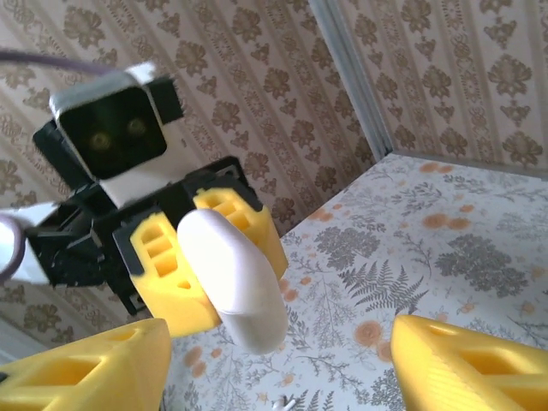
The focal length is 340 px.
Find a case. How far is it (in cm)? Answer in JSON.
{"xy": [235, 282], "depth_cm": 10.6}
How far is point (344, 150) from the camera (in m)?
0.89
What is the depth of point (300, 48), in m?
0.77
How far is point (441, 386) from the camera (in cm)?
6.8
